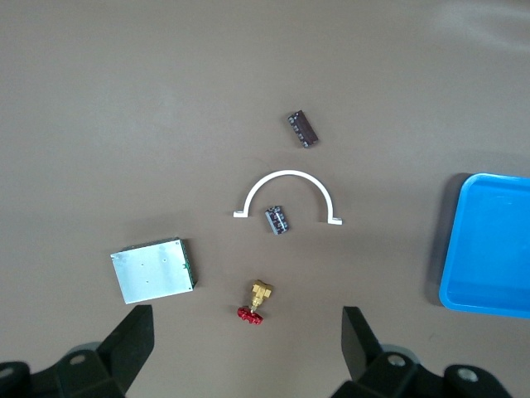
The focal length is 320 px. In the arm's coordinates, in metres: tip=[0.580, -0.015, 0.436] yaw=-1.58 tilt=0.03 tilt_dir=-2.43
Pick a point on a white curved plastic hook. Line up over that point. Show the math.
White curved plastic hook: pixel (242, 213)
Going straight down, the gripper lands at: (258, 210)
Offset right in the picture ≈ -0.029 m
Offset up in the picture ≈ -0.001 m
Picture right, in the arm's axes = (cos(yaw), sin(yaw)) = (cos(-1.58), sin(-1.58)) = (-0.009, -1.000)
Picture up, in the arm's axes = (-sin(yaw), cos(yaw)) = (1.000, -0.009)
Move = offset right × picture right + offset up × picture up = -0.029 × (-0.009, -1.000) + (-0.001) × (1.000, -0.009) = (-0.001, 0.029) m
Target = tip + move = (0.580, -0.015) + (-0.001, 0.029) = (0.579, 0.014) m
Length of the move = √((-0.001)² + 0.029²) = 0.029 m
Lined up before the move (within 0.02 m)? 0.029 ≥ 0.02, so no
